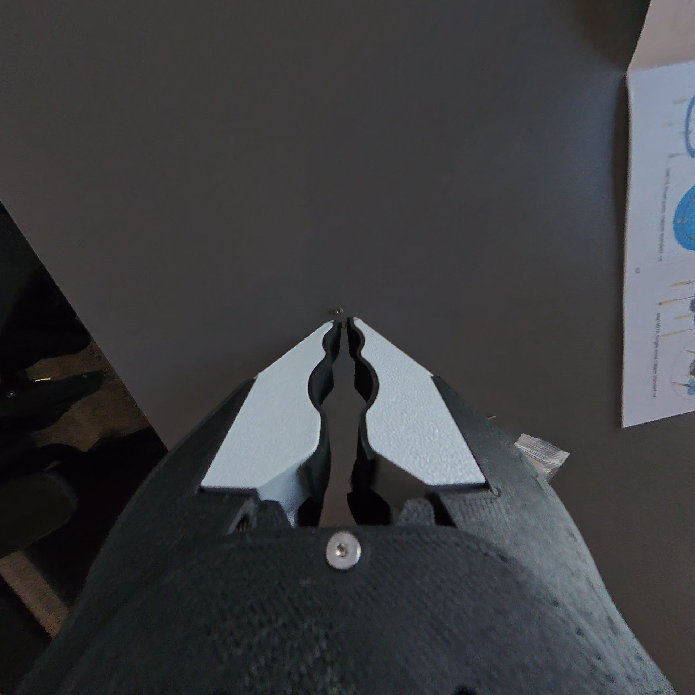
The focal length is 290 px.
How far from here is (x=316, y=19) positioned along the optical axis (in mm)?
139

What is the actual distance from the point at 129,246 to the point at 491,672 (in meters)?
0.198

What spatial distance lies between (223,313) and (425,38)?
0.570 feet

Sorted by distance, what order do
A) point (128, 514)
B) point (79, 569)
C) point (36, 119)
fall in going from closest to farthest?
point (128, 514) < point (36, 119) < point (79, 569)

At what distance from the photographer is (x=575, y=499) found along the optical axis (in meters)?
0.211

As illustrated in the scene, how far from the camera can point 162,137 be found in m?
0.143

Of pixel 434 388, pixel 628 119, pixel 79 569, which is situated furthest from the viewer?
pixel 79 569

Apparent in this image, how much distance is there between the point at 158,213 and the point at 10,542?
0.449 metres

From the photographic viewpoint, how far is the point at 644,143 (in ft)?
0.536

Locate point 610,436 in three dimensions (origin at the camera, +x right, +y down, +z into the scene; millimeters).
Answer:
(183, 62, 203)

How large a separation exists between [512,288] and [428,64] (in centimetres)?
12.6

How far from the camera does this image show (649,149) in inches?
6.46

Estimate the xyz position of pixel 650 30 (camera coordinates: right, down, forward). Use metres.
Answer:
(0.153, -0.160, 0.147)

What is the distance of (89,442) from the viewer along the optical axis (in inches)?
35.80

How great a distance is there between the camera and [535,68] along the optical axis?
0.152 m

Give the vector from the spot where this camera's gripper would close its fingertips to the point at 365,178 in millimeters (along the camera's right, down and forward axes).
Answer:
(11, -77, 3)

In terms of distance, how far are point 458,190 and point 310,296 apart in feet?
0.332

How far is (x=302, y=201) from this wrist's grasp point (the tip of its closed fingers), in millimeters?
68

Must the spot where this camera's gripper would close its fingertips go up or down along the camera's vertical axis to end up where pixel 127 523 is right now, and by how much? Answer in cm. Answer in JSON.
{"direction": "down", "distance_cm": 4.8}

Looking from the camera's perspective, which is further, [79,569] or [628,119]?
[79,569]

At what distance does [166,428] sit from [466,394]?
0.606 feet

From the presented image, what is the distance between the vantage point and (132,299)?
157 millimetres

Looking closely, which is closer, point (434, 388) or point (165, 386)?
point (434, 388)

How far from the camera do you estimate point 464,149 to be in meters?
0.157

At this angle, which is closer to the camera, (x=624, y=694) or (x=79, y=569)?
(x=624, y=694)

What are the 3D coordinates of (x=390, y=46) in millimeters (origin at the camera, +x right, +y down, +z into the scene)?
(21, -149, 144)

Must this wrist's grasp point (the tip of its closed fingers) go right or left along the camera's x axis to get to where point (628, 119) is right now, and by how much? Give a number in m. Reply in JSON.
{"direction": "right", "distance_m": 0.157}
